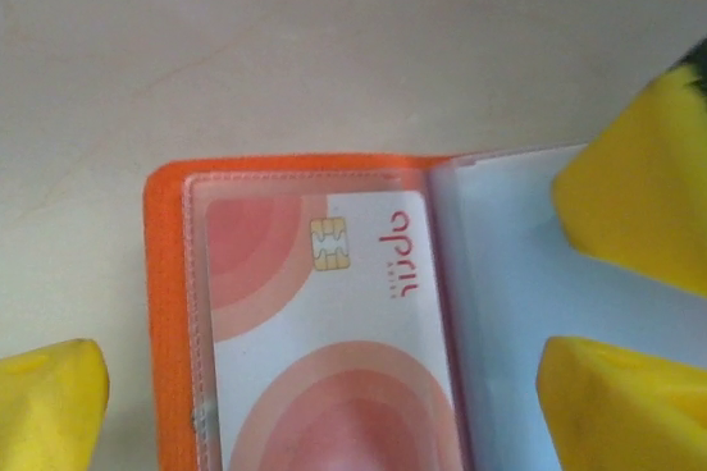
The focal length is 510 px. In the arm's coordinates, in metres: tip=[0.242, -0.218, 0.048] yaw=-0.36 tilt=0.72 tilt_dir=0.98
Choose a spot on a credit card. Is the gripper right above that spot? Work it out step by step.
Credit card: pixel (331, 344)
Spot straight below the gripper: (313, 359)
Offset right in the image ≈ 0.004 m
Offset up in the image ≈ 0.003 m
Image right, in the arm's axes = (cos(yaw), sin(yaw)) = (cos(-0.36), sin(-0.36)) = (0.936, -0.352)
Image up, in the arm's axes = (-sin(yaw), cos(yaw)) = (0.352, 0.936)
Move = offset right × image right + offset up × image up = 0.004 × (0.936, -0.352) + 0.003 × (0.352, 0.936) = (0.005, 0.001) m
Target = tip + move = (0.242, -0.218) + (0.005, 0.001) = (0.247, -0.217) m
Length of the move = √(0.005² + 0.001²) = 0.005 m
Lined up (within 0.02 m)? 0.005 < 0.02, so yes
